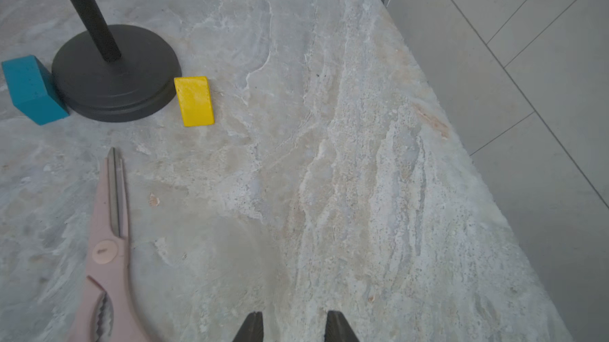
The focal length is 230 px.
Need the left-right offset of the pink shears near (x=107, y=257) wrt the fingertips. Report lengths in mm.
Maybe 143 millimetres to the left.

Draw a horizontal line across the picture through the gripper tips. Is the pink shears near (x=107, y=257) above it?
Yes.

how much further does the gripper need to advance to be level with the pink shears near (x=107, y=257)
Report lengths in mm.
The pink shears near (x=107, y=257) are 68 millimetres ahead.

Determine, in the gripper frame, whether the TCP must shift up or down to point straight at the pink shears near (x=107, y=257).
Move down.

